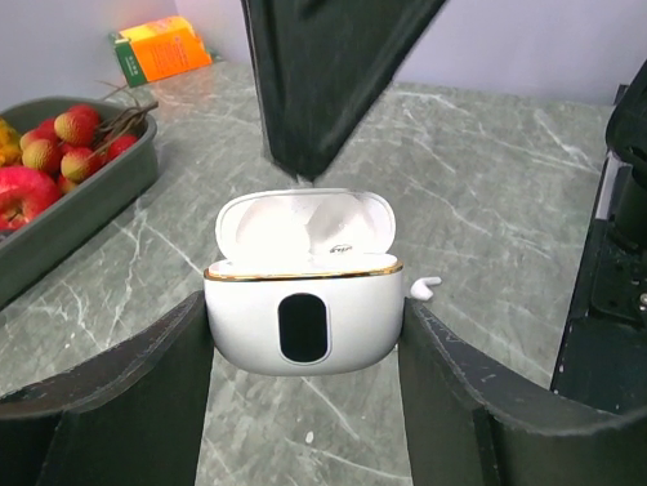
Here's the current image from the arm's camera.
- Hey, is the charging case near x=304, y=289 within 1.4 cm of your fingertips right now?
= no
